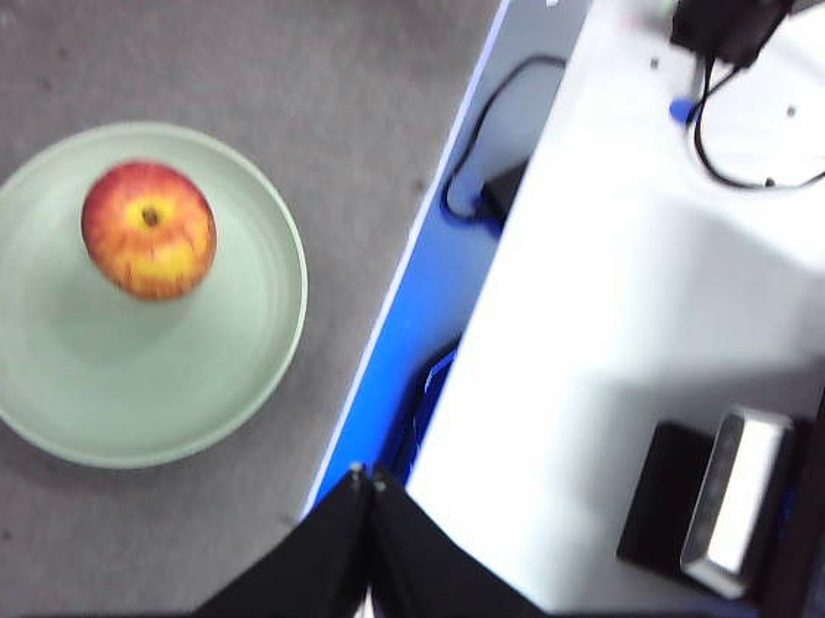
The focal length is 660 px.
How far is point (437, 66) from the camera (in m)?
0.443
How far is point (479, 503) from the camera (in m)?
0.392
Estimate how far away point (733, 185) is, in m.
0.424
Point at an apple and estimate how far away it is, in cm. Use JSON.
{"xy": [148, 227], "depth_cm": 36.1}
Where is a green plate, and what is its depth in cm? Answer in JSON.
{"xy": [110, 380], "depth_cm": 40.0}
